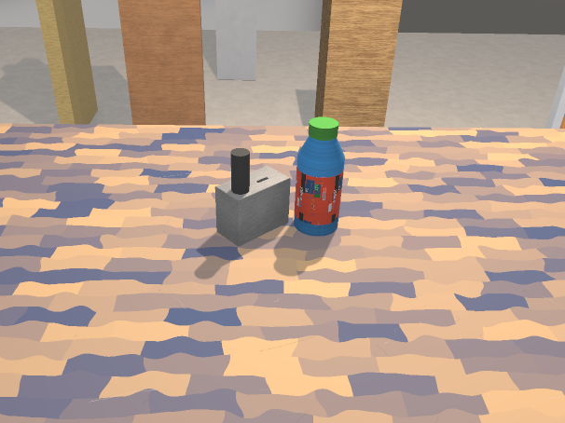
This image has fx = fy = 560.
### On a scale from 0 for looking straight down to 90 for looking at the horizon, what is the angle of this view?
58 deg.

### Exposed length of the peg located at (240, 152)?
1.7in.

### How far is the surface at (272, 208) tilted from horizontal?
90 deg.

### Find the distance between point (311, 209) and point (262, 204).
2.1in.

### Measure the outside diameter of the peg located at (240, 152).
0.7in.

